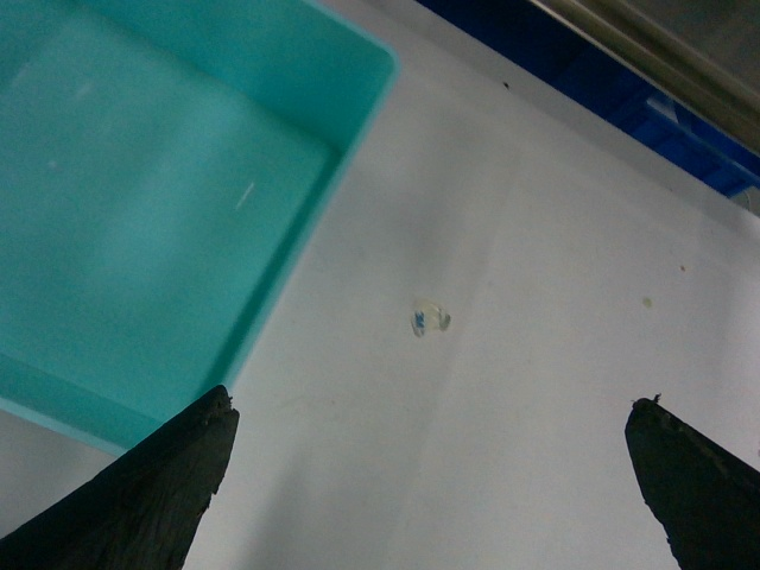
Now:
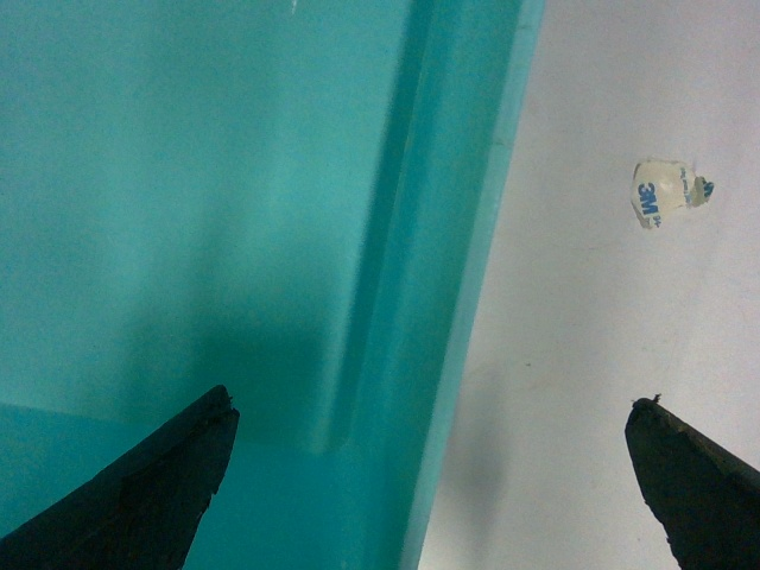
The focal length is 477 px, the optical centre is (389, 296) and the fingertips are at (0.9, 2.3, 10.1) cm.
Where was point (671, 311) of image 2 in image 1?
[427, 390]
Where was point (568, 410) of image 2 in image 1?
[355, 441]
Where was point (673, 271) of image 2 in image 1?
[430, 365]
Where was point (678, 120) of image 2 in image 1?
[438, 282]
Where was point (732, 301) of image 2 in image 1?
[462, 392]
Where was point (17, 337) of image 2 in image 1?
out of view
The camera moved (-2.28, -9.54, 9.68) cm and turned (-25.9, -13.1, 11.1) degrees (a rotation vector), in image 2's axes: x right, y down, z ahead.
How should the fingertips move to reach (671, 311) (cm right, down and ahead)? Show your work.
Match in image 1: (427, 390)
Lens distortion: small
Without the rotation = (427, 390) rotated by (25.9, 13.1, -11.1) degrees = (541, 149)
Shift in y = 149 - 311 = -162 px
Pixels from centre = 149 - 296 = -147 px
Depth = (focal length * move down - pixels from centre * move ahead) / shift = (477 * (-9.54) - (-147) * 9.68) / (-162) = (-4550.58 - (-1422.96)) / (-162) = -3127.62 / (-162) = 19.3 cm
Right of the camera = (x - centre x) * depth / focal length = (671 - 389) * 19.3 / 477 = 11.4 cm
Down from the camera = (y - centre y) * depth / focal length = (311 - 296) * 19.3 / 477 = 0.6 cm
Offset = (right, down, depth) - fingertips = (11.4, 0.6, 19.3) - (0.9, 2.3, 10.1) = (10.5, -1.7, 9.2) cm
Between the fingers? no
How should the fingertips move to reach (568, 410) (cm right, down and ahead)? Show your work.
Match in image 1: (355, 441)
Lens distortion: small
Without the rotation = (355, 441) rotated by (25.9, 13.1, -11.1) degrees = (472, 214)
Shift in y = 214 - 410 = -196 px
Pixels from centre = 214 - 296 = -82 px
Depth = (focal length * move down - pixels from centre * move ahead) / shift = (477 * (-9.54) - (-82) * 9.68) / (-196) = (-4550.58 - (-793.76)) / (-196) = -3756.82 / (-196) = 19.2 cm
Right of the camera = (x - centre x) * depth / focal length = (568 - 389) * 19.2 / 477 = 7.2 cm
Down from the camera = (y - centre y) * depth / focal length = (410 - 296) * 19.2 / 477 = 4.6 cm
Offset = (right, down, depth) - fingertips = (7.2, 4.6, 19.2) - (0.9, 2.3, 10.1) = (6.3, 2.3, 9.1) cm
Between the fingers? no
